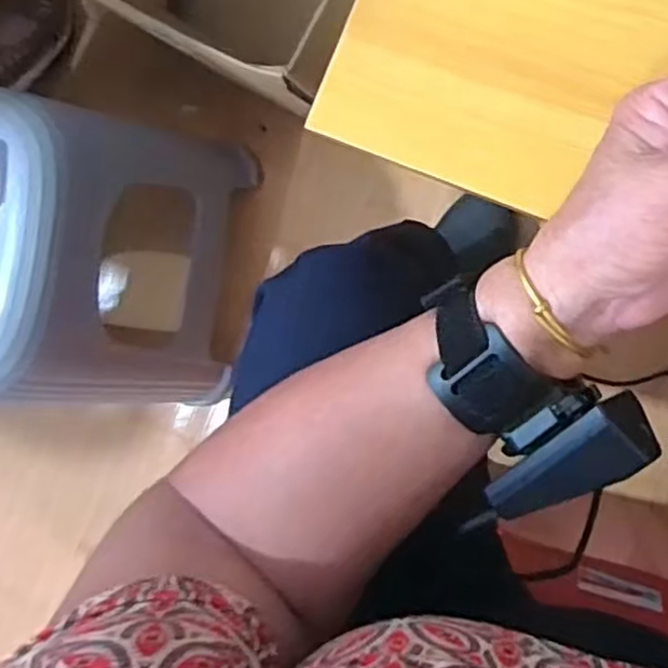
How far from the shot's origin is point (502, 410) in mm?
269

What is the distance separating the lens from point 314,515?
29.4 cm

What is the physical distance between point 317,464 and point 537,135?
6.45 inches

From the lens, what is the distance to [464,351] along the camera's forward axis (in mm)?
267

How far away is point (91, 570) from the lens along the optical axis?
310 mm

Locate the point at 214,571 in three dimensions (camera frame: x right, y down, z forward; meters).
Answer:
(-0.041, 0.088, 0.307)

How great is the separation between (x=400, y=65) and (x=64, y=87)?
71.4cm

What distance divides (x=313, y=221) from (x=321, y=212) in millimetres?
13

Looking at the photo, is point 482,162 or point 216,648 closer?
point 216,648

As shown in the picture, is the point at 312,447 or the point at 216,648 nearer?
the point at 216,648

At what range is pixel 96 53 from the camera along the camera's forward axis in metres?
0.92

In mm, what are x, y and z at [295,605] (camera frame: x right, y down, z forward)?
(-10, 104, 309)

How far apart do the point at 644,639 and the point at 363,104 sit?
13.13 inches

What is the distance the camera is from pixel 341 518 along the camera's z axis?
0.29m

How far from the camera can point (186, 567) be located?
30.9 centimetres

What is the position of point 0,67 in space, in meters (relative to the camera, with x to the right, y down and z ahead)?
(-0.351, -0.298, 0.848)

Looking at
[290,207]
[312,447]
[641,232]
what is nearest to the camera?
[641,232]

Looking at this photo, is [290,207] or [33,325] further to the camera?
[290,207]

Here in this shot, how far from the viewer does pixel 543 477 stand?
0.28 metres

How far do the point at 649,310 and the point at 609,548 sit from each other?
497mm

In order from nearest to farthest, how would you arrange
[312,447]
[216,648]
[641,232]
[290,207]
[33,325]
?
[641,232] < [216,648] < [312,447] < [33,325] < [290,207]

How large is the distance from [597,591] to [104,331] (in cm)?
44.6

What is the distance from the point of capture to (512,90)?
29.9cm
